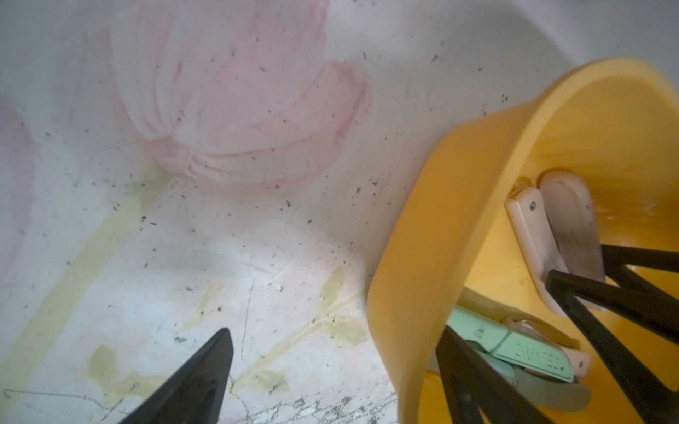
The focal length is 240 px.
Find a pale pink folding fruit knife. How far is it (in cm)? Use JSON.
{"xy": [533, 241], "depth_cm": 14.8}
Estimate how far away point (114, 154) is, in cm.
10.0
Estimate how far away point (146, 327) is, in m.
0.113
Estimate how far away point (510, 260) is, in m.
0.157
